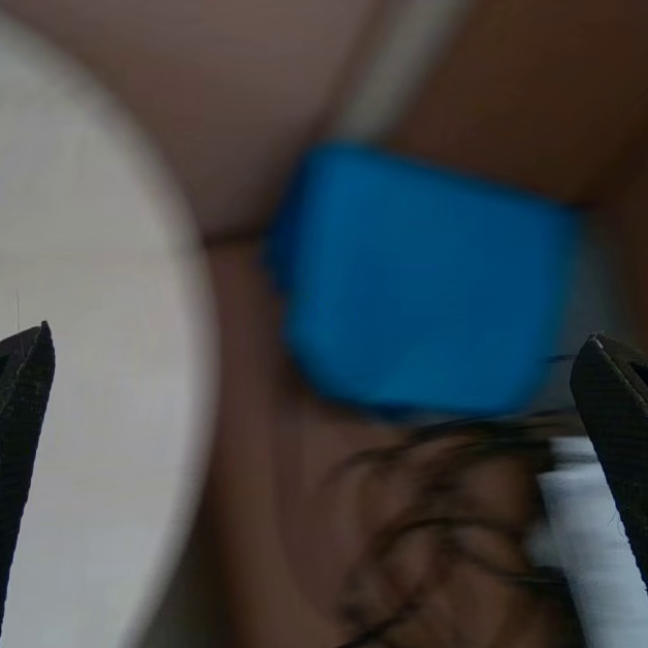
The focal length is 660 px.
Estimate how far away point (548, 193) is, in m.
0.704
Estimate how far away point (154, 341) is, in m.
0.336
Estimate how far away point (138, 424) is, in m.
0.309
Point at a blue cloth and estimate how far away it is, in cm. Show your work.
Location: (418, 256)
Edge pixels: (267, 250), (557, 331)
Size in the image = √((557 - 267)² + (331 - 250)²) = 301 px
Actual size ≈ 32.3 cm
Distance = focal length · actual size / size in the image = 660 · 32.3 / 301 = 70.8 cm
